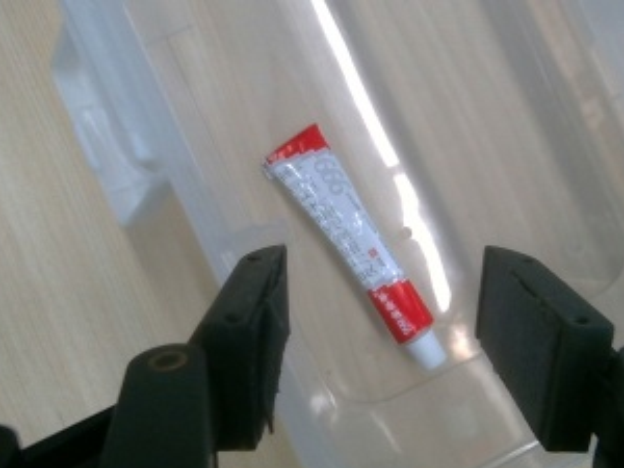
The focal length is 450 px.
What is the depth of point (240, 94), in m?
0.228
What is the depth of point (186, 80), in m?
0.226
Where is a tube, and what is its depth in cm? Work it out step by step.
Position in the image: (302, 163)
Endpoints: (287, 142), (426, 369)
Span in the image = √((426 − 287)² + (369 − 142)²) = 266 px
True span ≈ 13.3 cm
Distance = focal length × true span / span in the image = 450 × 13.3 / 266 = 22.5 cm
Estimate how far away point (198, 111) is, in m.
0.226
